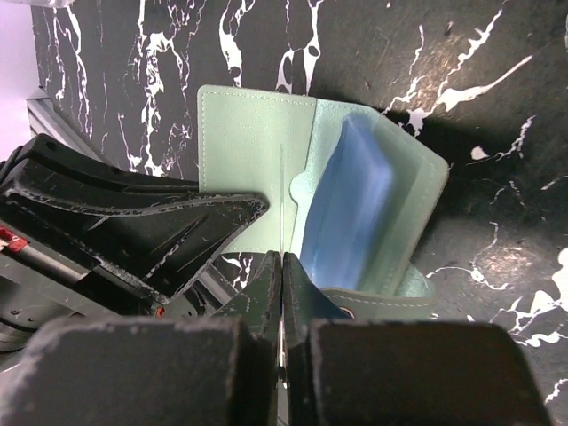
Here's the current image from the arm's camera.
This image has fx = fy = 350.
lens-to-surface at (152, 70) distance (centimeters): 27.8
range to the surface at (400, 84) (centimeters): 16.0
the surface at (187, 293) depth (centimeters): 33.9
